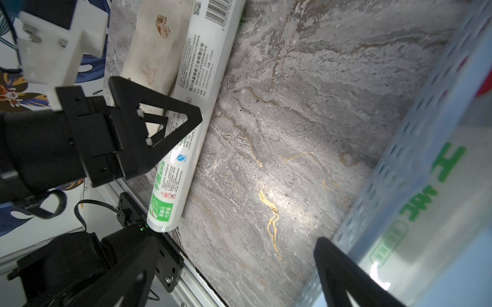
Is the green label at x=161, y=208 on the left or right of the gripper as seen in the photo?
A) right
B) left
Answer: B
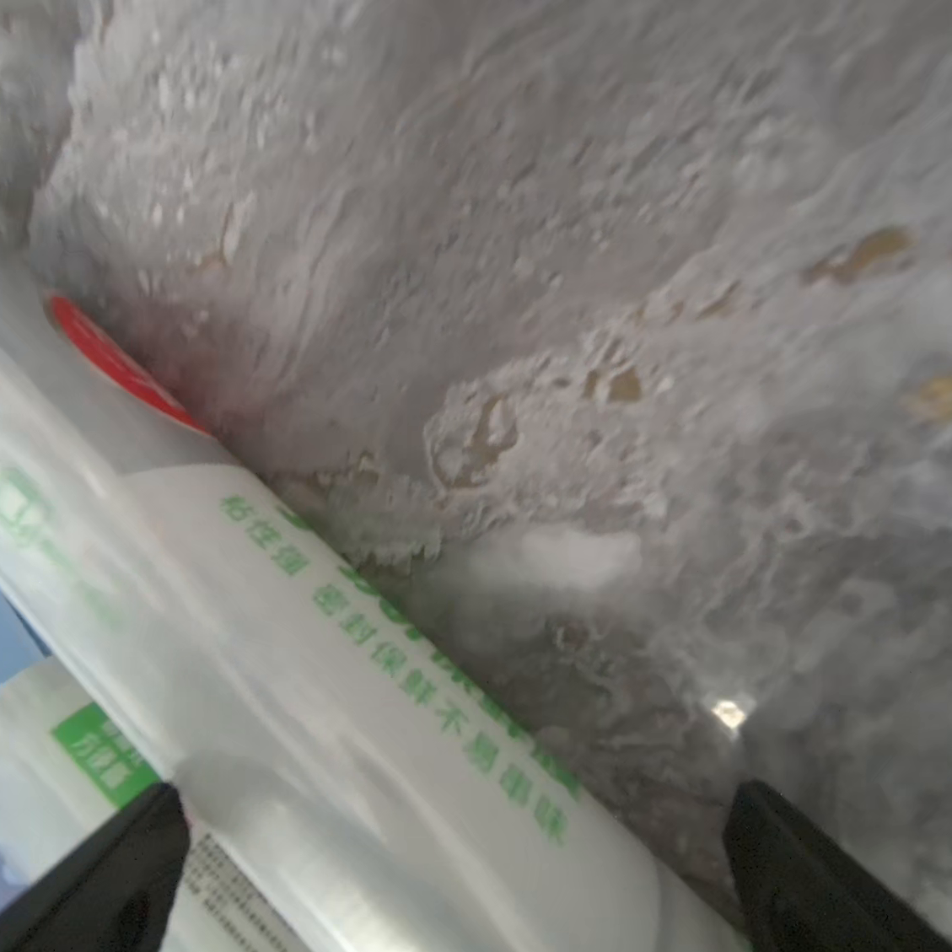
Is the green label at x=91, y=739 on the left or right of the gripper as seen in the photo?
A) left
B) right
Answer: A
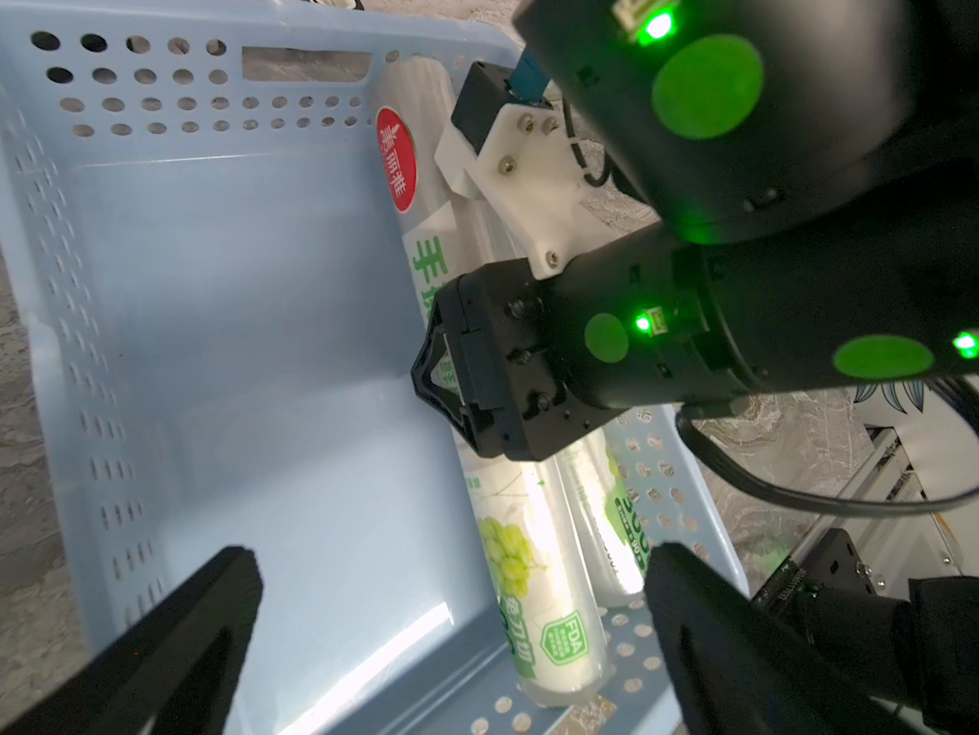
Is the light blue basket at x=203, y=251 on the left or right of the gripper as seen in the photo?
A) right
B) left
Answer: B
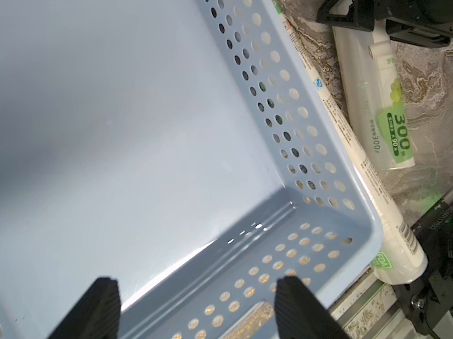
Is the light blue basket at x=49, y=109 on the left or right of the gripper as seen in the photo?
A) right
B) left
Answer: B
